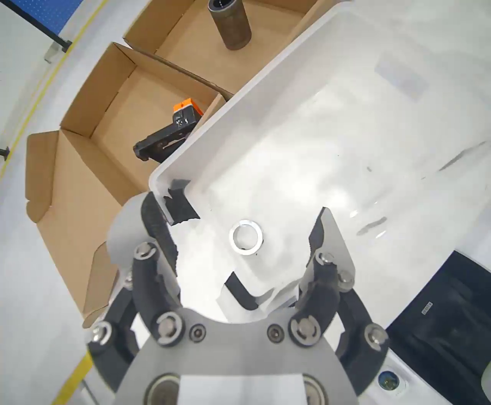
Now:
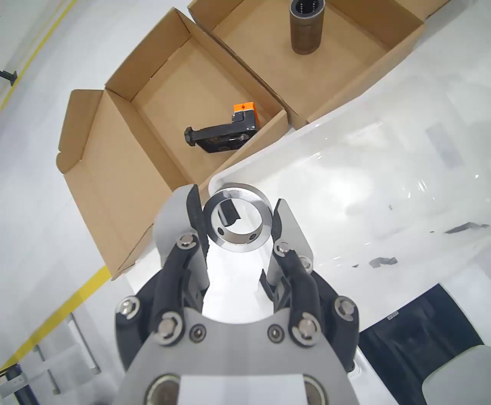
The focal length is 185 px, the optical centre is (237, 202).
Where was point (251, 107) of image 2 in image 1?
[190, 103]
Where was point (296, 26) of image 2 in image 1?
[219, 21]
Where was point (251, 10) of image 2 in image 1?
[184, 29]
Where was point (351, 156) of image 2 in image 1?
[307, 126]
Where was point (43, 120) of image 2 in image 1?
hidden
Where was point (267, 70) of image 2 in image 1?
[206, 73]
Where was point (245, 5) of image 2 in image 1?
[178, 26]
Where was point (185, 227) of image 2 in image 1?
moved
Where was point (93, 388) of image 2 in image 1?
out of view
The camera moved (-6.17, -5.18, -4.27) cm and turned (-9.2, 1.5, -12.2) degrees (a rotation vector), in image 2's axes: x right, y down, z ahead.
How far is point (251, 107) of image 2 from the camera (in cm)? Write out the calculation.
In image 1: (190, 103)
Lens distortion: small
Without the rotation = (190, 103) rotated by (9.2, -1.5, 12.2) degrees = (207, 51)
Parallax in y = 51 − 107 = -56 px
Pixels from centre = 51 − 202 = -151 px
Depth = (focal length × move down − pixels from centre × move ahead) ÷ parallax = (185 × (-5.18) − (-151) × (-4.27)) ÷ (-56) = (-958.3 − 644.77) ÷ (-56) = -1603.07 ÷ (-56) = 28.6 cm
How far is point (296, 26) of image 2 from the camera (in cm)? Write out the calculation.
In image 1: (219, 21)
Lens distortion: too large to triangulate
Depth ≈ 26.6 cm
